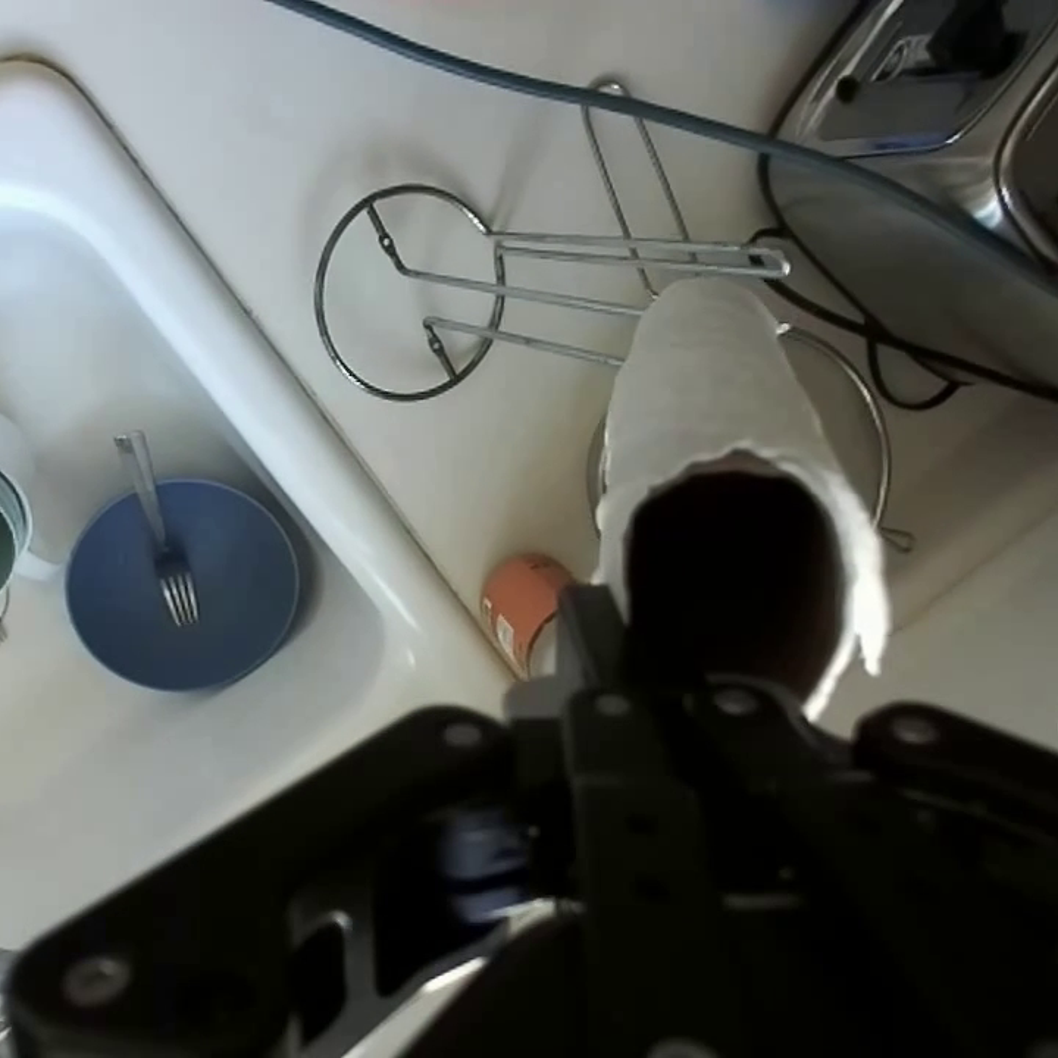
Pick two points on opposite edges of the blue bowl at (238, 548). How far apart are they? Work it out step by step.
Physical size: about 17.1 cm
Edges: (65, 585), (300, 585)
Apparent size = 300 - 65 = 235 px
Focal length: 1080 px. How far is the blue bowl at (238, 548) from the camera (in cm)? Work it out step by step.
Depth = focal length * physical size / apparent size = 1080 * 17.1 / 235 = 78.6 cm
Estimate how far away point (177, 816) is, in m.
0.805
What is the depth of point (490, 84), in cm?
63.0
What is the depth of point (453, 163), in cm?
64.0
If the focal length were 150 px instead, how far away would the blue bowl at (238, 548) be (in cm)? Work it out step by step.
Depth = focal length * physical size / apparent size = 150 * 17.1 / 235 = 10.9 cm
